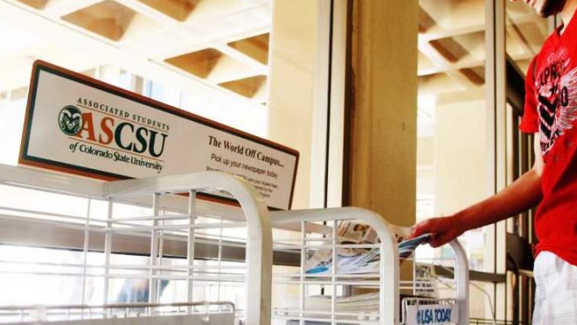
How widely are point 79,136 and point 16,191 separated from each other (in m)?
0.15

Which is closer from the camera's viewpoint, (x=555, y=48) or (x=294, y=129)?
(x=555, y=48)

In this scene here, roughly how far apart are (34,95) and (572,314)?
92 cm

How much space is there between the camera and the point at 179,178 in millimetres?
921

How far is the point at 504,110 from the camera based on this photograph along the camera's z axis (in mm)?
3875

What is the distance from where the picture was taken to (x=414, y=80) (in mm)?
2488

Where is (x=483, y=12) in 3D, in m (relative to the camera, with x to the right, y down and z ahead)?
(1.15, -0.88, 4.00)

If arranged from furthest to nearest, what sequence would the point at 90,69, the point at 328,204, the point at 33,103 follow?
the point at 328,204
the point at 90,69
the point at 33,103

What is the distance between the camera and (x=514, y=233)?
414cm

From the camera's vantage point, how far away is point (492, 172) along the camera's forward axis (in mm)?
3876

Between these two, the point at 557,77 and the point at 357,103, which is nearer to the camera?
the point at 557,77

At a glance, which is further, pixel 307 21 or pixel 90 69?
pixel 307 21

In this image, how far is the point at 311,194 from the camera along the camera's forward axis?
222cm

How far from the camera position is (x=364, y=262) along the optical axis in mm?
1389

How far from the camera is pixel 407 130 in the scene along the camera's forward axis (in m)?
2.40

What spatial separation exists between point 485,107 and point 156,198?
3138mm

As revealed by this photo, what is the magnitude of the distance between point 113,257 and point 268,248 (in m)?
0.72

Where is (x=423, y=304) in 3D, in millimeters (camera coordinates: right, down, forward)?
(260, 273, 1306)

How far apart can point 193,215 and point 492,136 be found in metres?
3.19

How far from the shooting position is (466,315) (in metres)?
1.48

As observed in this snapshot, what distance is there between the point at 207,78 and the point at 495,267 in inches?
97.9

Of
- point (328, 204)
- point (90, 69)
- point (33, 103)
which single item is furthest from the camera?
point (328, 204)

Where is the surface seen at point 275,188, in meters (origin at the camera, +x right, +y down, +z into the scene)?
(-0.03, 0.07, 1.80)
